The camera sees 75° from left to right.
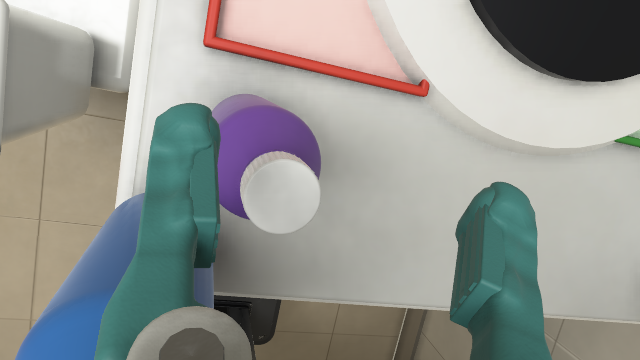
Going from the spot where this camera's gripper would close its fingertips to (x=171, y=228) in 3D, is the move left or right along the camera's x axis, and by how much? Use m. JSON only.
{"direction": "left", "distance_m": 0.036}

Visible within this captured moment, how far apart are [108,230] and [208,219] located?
0.637ft

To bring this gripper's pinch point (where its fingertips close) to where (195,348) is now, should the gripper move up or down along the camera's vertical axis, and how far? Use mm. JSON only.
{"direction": "down", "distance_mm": 27}

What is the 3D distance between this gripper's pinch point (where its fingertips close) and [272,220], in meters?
0.05

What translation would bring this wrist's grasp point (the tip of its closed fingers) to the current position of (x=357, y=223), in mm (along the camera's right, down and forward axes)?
(25, 40, 247)

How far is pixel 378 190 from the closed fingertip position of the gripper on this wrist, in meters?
0.25

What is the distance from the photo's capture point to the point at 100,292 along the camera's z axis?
171 millimetres

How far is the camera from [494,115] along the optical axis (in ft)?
1.18

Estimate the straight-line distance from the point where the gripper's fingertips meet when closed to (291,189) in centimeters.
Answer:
4.0

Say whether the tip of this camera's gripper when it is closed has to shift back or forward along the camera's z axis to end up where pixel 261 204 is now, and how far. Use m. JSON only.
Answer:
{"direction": "forward", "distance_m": 0.033}

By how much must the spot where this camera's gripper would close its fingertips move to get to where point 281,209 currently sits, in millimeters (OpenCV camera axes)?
(-22, 13, 35)

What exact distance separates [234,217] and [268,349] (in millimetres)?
1279

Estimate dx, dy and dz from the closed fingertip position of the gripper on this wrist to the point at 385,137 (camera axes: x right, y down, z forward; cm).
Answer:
(4.8, -3.4, 23.3)

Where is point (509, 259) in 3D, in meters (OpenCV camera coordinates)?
(0.045, 0.019, 0.099)

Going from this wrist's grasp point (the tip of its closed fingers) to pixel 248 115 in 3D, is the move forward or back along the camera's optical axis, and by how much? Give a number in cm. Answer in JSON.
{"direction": "forward", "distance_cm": 7.5}

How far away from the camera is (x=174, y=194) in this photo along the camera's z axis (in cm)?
8.8

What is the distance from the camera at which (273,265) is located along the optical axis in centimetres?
35.9

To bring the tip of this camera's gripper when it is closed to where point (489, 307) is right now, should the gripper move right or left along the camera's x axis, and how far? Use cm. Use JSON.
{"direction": "right", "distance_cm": 2.9}

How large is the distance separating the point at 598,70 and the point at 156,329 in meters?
0.41

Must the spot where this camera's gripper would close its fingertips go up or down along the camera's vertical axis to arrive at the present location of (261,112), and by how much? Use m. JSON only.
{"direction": "up", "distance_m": 0.030}
